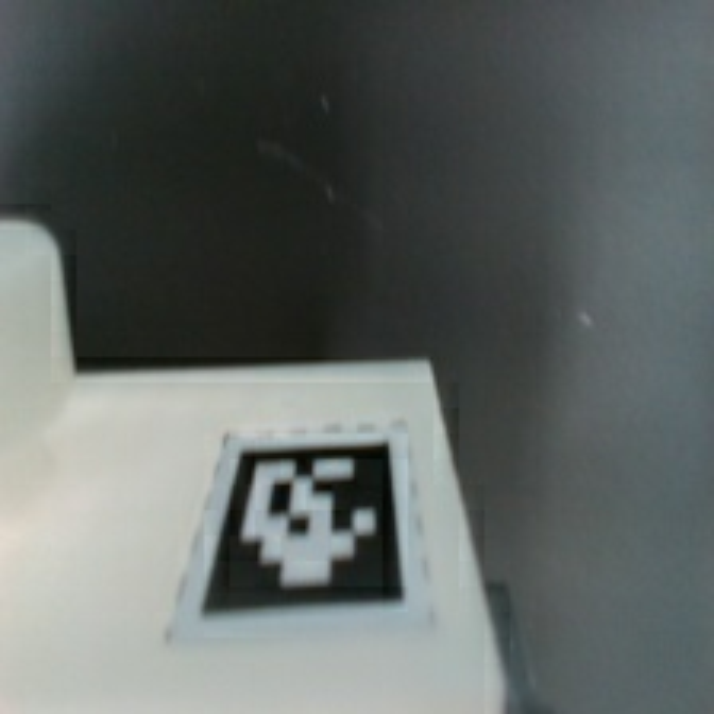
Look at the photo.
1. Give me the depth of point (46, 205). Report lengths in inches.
approx. 4.0 inches
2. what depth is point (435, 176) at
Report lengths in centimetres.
approx. 10.3 centimetres
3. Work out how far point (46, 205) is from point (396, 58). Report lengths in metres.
approx. 0.072 metres
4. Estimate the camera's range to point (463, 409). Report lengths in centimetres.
approx. 11.3 centimetres
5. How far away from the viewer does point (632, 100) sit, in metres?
approx. 0.102 metres
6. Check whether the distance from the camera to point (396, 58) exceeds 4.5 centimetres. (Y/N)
Y
